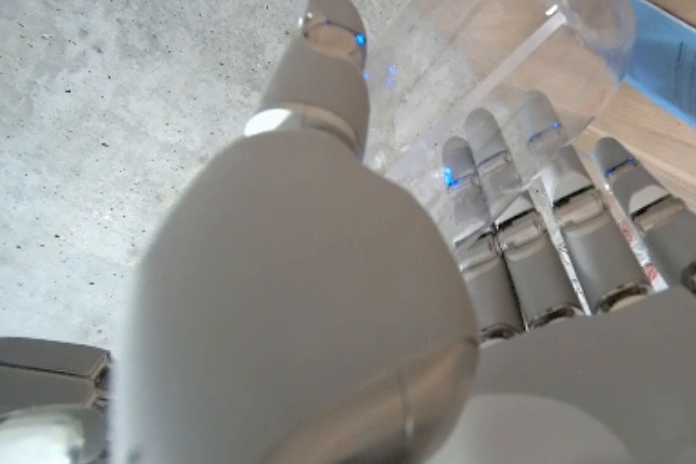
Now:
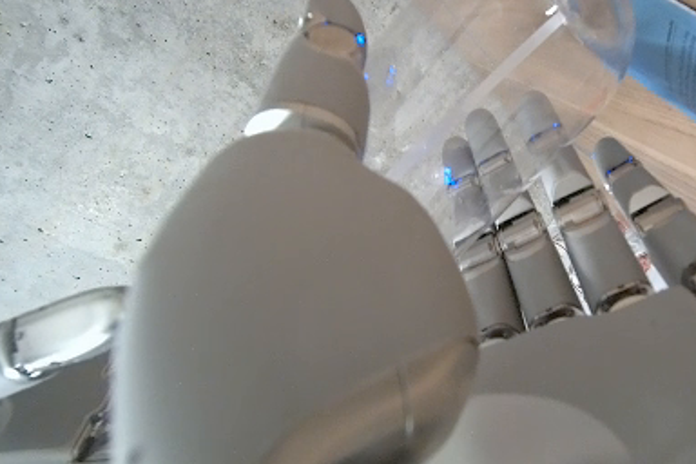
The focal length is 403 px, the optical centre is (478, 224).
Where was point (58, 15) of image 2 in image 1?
[79, 27]
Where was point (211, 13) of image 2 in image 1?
[225, 24]
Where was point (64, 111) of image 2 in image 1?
[82, 120]
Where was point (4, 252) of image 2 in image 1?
[22, 258]
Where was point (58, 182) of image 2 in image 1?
[75, 189]
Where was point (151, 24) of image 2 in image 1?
[167, 35]
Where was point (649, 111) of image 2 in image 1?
[658, 124]
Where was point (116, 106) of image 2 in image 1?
[132, 115]
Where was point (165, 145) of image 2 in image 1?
[179, 153]
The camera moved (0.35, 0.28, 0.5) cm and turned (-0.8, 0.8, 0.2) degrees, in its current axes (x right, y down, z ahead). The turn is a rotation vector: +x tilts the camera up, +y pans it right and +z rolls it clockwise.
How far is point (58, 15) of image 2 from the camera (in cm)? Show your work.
Match in image 1: (79, 27)
Lens distortion: small, but non-square pixels can throw off triangulation
Depth ≈ 58.5 cm
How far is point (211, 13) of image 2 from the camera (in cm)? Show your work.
Match in image 1: (225, 24)
Lens distortion: small, but non-square pixels can throw off triangulation
Depth ≈ 63.3 cm
